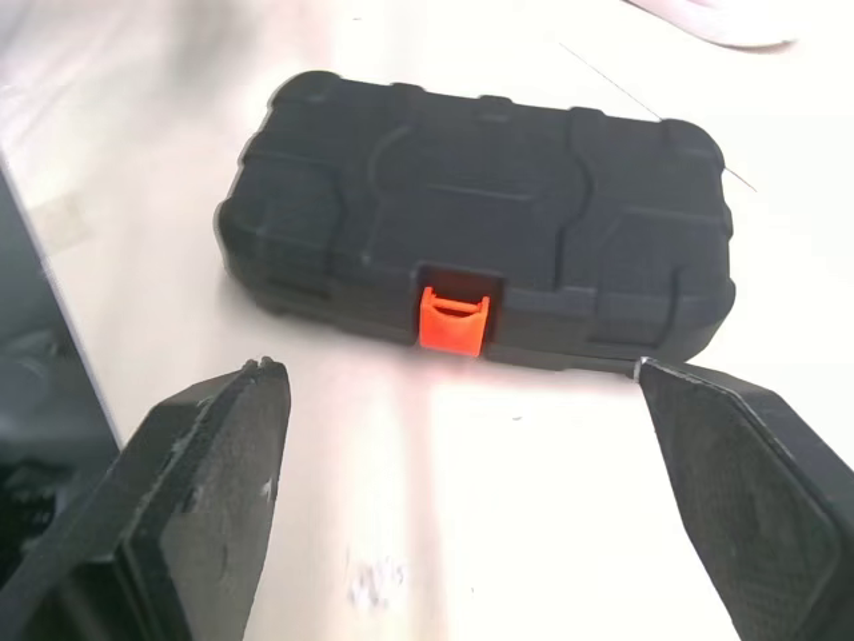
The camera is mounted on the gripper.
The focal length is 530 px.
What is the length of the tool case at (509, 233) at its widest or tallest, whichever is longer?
About 22.8 centimeters
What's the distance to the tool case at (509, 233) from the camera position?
About 22.8 centimeters
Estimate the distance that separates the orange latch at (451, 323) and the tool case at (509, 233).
About 4.7 centimeters
